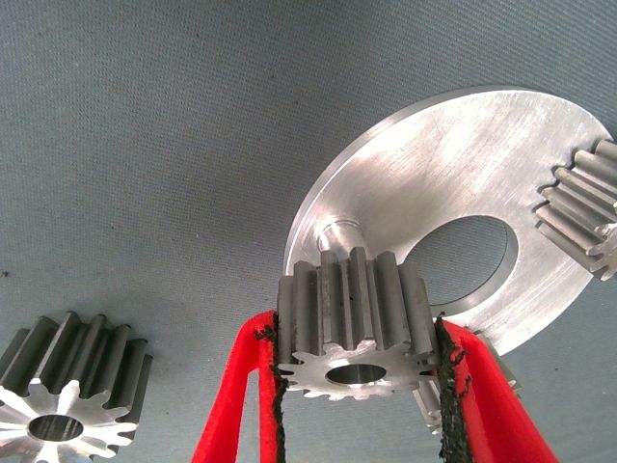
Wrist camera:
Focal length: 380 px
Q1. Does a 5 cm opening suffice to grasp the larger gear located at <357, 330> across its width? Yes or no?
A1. Yes

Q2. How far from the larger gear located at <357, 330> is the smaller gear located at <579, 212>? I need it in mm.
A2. About 92 mm

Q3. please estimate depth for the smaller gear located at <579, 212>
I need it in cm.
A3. About 12.2 cm

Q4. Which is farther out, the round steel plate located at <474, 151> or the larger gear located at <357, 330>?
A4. The round steel plate

